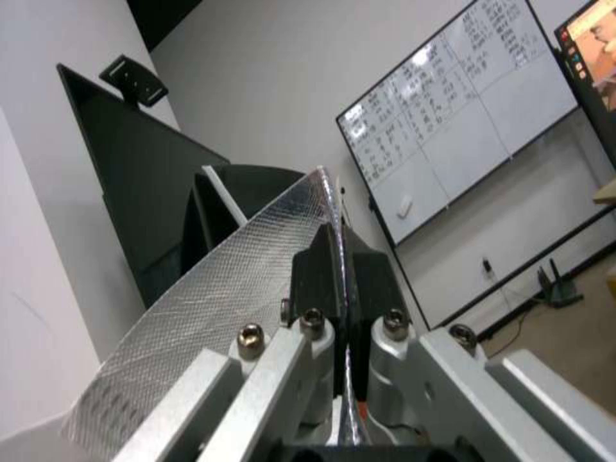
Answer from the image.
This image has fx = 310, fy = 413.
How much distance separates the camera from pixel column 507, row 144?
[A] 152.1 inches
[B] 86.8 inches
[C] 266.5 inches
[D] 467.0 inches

[B]

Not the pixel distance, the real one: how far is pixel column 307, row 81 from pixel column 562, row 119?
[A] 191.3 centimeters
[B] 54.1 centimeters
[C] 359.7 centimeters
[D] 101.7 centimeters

[A]

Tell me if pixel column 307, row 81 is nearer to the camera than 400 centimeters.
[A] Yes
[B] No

[A]

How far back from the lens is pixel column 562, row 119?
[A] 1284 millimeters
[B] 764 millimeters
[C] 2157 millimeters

[C]

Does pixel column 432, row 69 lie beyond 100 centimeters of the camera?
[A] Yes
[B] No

[A]

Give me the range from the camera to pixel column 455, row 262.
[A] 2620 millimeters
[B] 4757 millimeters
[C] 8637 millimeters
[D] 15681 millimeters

[A]

